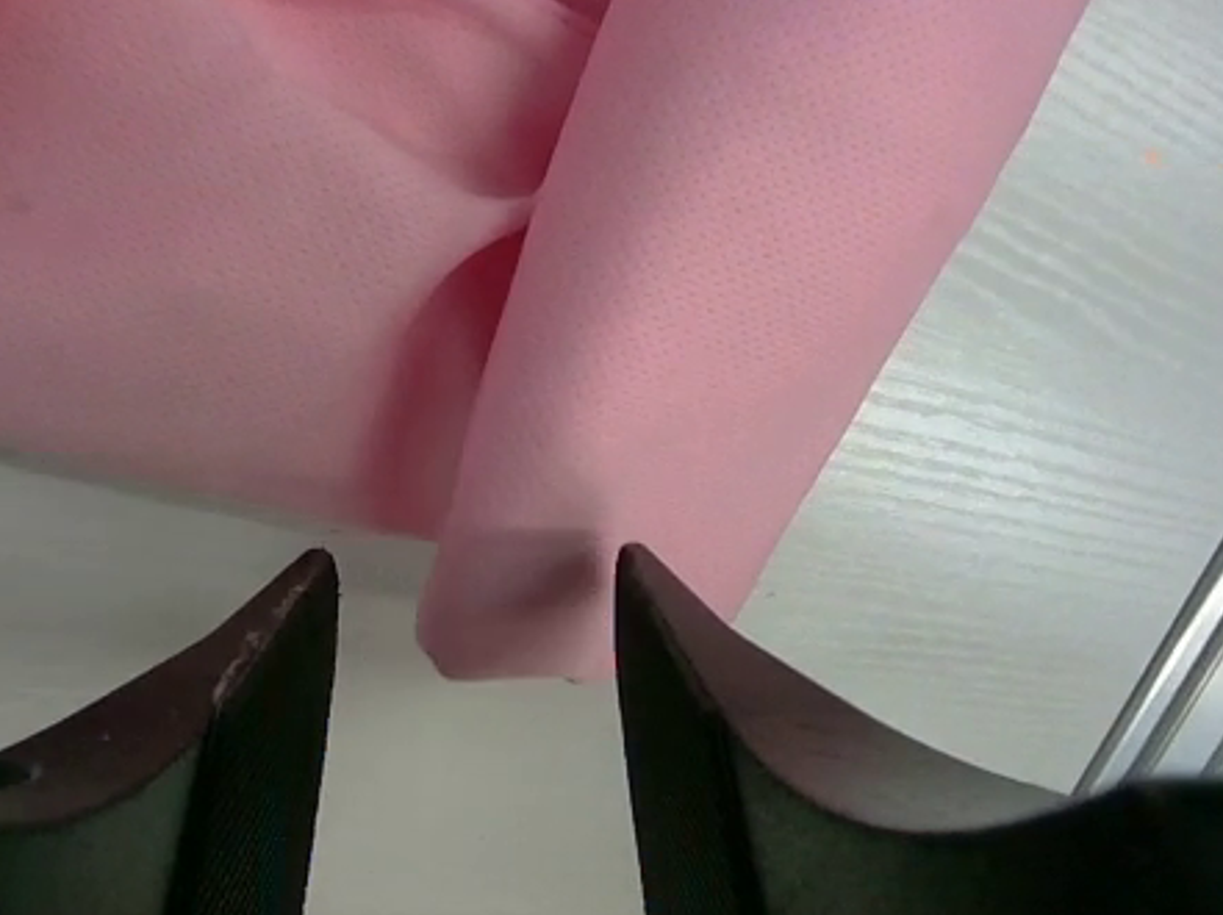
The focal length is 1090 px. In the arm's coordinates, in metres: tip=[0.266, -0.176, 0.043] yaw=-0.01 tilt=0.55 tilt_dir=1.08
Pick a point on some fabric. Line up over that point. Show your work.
Fabric: pixel (467, 153)
Going straight down, the gripper lands at: (457, 553)
Offset right in the image ≈ 0.009 m
Offset up in the image ≈ 0.051 m
Image right, in the arm's axes = (cos(yaw), sin(yaw)) = (cos(-0.01), sin(-0.01)) = (1.000, -0.010)
Image up, in the arm's axes = (-sin(yaw), cos(yaw)) = (0.010, 1.000)
Move = offset right × image right + offset up × image up = 0.009 × (1.000, -0.010) + 0.051 × (0.010, 1.000) = (0.010, 0.051) m
Target = tip + move = (0.266, -0.176) + (0.010, 0.051) = (0.276, -0.125) m
Distance to move = √(0.010² + 0.051²) = 0.052 m
Already lined up (within 0.02 m)? 0.052 ≥ 0.02, so no
